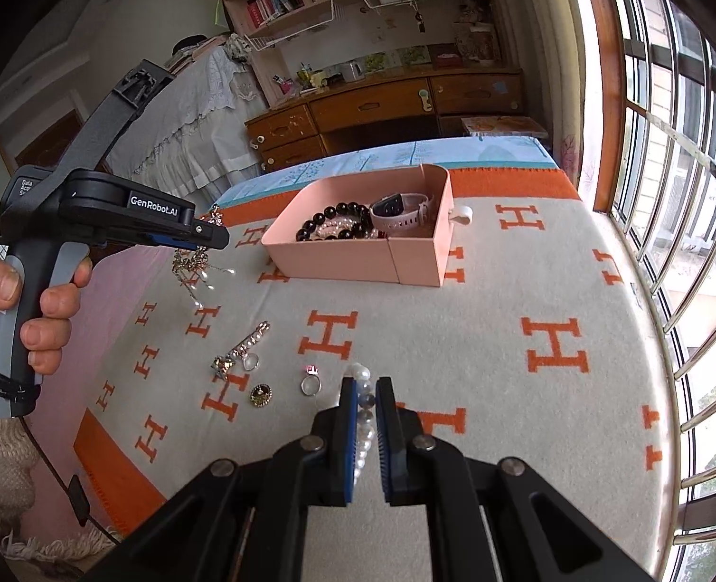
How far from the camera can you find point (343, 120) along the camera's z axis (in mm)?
1038

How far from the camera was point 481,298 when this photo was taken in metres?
0.209

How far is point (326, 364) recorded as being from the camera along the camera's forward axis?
214 mm

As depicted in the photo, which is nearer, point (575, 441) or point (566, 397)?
point (575, 441)

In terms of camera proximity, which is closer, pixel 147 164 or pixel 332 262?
pixel 332 262

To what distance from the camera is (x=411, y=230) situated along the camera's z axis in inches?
10.66

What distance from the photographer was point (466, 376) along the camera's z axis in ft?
0.568

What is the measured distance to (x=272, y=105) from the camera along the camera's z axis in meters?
1.226

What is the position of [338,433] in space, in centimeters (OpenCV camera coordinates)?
(-0.6, 4.3, 8.1)

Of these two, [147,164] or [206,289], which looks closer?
[206,289]

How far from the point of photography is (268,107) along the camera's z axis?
1303 mm

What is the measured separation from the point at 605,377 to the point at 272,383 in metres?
0.247

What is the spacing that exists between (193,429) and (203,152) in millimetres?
1428

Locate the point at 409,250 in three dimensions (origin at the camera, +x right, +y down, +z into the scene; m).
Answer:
(0.038, -0.030, 0.211)

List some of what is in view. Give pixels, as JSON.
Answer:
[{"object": "pearl bracelet", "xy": [364, 401]}]

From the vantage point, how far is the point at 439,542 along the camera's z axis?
0.040m

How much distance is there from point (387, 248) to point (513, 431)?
15.5 centimetres

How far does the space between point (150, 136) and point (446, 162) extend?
189.6cm
